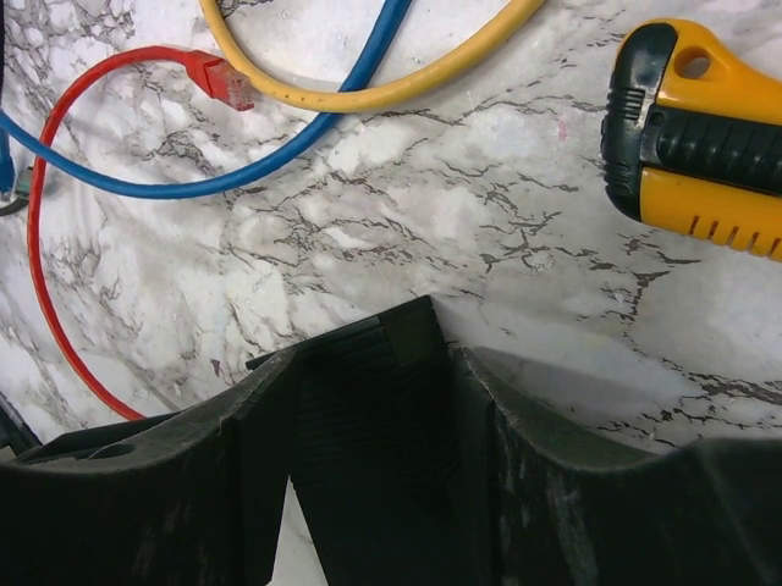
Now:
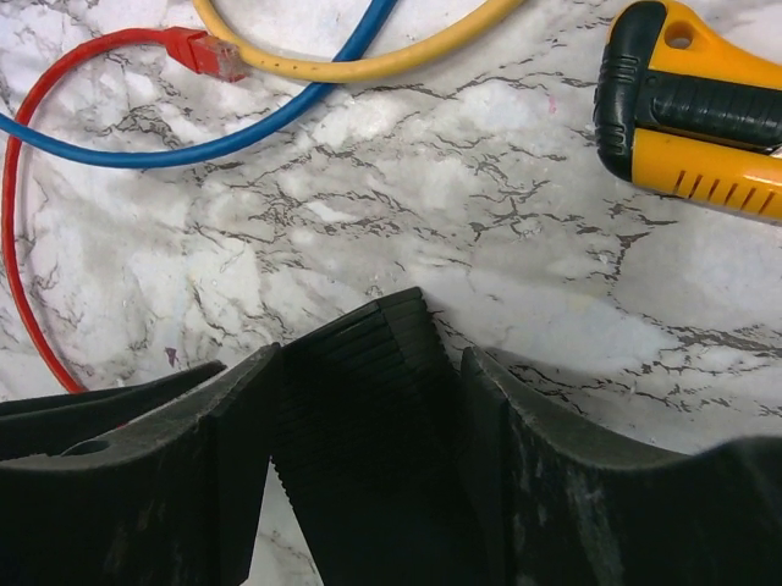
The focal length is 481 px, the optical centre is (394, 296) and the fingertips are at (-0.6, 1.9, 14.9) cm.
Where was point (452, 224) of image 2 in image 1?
[463, 254]
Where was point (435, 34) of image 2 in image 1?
[440, 57]
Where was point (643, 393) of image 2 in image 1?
[663, 441]
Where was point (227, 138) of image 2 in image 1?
[247, 168]
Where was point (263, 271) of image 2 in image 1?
[289, 293]
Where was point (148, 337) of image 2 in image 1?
[196, 348]
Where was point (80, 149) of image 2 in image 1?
[120, 182]
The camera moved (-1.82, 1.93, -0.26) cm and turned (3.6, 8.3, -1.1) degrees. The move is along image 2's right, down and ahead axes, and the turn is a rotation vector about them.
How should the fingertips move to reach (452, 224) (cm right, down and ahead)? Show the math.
Same point in image 1: (463, 254)
Lens distortion: small
Corrected for the turn = (463, 254) rotated by (-3.6, -8.3, 1.1) degrees = (393, 285)
Shift in y = 285 - 224 = 61 px
Pixels from centre = 285 - 296 = -11 px
Depth = (focal length × move down - pixels from centre × move ahead) / shift = (481 × 1.93 - (-11) × (-0.26)) / 61 = (928.33 - 2.86) / 61 = 925.47 / 61 = 15.2 cm
Right of the camera = (x - centre x) × depth / focal length = (452 - 394) × 15.2 / 481 = 1.8 cm
Down from the camera = (y - centre y) × depth / focal length = (224 - 296) × 15.2 / 481 = -2.3 cm
From the fingertips = (right, down, depth) - fingertips = (1.8, -2.3, 15.2) - (-0.6, 1.9, 14.9) = (2.4, -4.2, 0.3) cm
Would closing now pinch that exact spot? no
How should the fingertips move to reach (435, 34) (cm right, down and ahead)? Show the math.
Same point in image 1: (440, 57)
Lens distortion: small
Corrected for the turn = (440, 57) rotated by (-3.6, -8.3, 1.1) degrees = (374, 95)
Shift in x = 374 - 435 = -61 px
Pixels from centre = 374 - 394 = -20 px
Depth = (focal length × move right - pixels from centre × move ahead) / shift = (481 × (-1.82) - (-20) × (-0.26)) / (-61) = (-875.42 - 5.2) / (-61) = -880.62 / (-61) = 14.4 cm
Right of the camera = (x - centre x) × depth / focal length = (435 - 394) × 14.4 / 481 = 1.2 cm
Down from the camera = (y - centre y) × depth / focal length = (34 - 296) × 14.4 / 481 = -7.8 cm
From the fingertips = (right, down, depth) - fingertips = (1.2, -7.8, 14.4) - (-0.6, 1.9, 14.9) = (1.8, -9.7, -0.5) cm
Would closing now pinch that exact spot? no
